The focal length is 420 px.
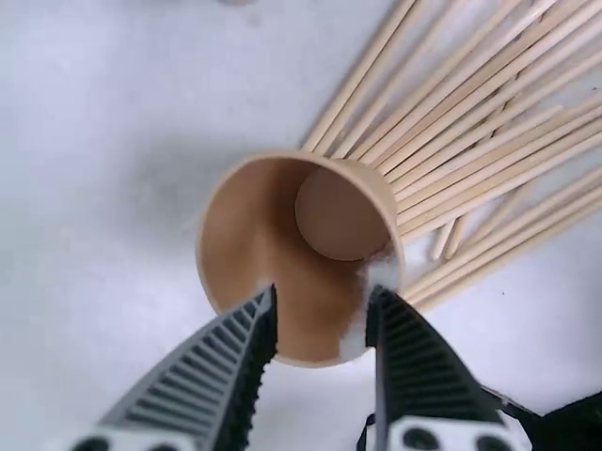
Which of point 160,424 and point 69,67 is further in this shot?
point 69,67

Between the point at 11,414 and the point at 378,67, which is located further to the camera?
the point at 11,414

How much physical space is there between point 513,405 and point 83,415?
11.00 inches

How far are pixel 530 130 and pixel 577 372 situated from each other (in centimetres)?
15.1

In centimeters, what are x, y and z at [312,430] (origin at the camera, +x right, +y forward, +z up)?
(0.8, 27.9, -13.4)

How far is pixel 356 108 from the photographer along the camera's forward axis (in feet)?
0.703

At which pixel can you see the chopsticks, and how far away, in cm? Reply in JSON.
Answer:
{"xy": [470, 123], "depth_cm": 21.2}

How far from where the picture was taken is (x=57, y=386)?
0.282m

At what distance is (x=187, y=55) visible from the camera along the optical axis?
211 mm

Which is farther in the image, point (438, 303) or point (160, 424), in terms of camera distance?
point (438, 303)

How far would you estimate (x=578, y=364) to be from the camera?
0.252m

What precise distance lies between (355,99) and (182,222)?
115 millimetres

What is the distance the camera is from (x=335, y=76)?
0.210 m

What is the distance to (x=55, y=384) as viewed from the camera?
28.2cm

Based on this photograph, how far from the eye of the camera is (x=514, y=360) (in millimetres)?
253

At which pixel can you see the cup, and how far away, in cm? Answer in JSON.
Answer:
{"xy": [310, 236], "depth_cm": 23.1}

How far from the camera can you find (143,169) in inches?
9.10

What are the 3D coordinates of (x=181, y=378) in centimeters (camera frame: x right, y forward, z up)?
(-2.6, 9.2, -3.3)

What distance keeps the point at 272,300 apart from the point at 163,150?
136 millimetres
